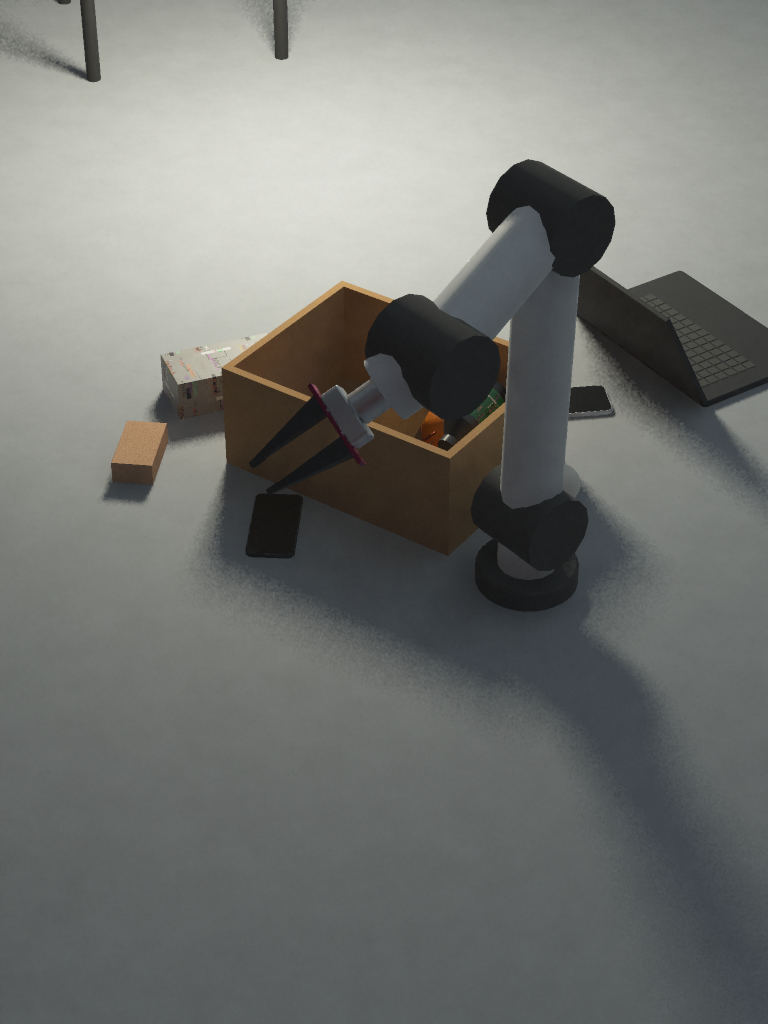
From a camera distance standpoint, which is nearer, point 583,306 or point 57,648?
point 57,648

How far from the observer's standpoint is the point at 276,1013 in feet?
8.195

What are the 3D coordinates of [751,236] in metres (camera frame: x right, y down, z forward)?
(0.642, -0.481, 3.892)

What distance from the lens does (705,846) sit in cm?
270.6

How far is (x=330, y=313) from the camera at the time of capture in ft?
11.237

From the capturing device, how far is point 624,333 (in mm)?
3531

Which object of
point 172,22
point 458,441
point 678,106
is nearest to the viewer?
point 458,441

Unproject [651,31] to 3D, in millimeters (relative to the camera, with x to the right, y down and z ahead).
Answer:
(548, -985, 4565)

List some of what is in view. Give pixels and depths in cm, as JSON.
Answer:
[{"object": "phone", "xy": [274, 526], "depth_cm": 320.8}, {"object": "box", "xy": [139, 452], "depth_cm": 331.0}]

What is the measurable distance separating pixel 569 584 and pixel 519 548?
0.356 ft

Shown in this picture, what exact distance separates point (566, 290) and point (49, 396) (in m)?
1.026

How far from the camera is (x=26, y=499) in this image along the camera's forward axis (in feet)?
10.744

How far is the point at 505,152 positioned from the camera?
13.592 ft

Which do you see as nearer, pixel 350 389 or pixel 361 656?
pixel 361 656

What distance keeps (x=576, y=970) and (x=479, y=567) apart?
70.7 centimetres

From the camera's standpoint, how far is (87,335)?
3.635m

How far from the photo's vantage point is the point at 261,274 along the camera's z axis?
3.790 m

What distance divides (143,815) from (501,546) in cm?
64.4
